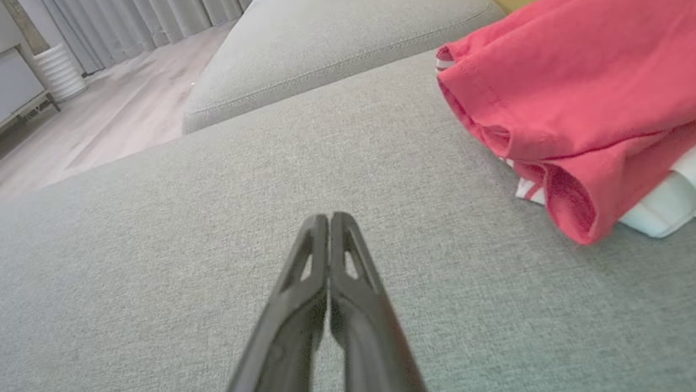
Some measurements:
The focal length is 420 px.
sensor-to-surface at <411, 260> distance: 20 cm
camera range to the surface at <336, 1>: 81 cm
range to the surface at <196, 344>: 20 cm
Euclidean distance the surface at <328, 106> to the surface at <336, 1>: 53 cm
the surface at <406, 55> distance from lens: 63 cm
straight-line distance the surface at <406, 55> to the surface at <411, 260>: 49 cm
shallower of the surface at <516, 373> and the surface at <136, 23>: The surface at <516, 373>
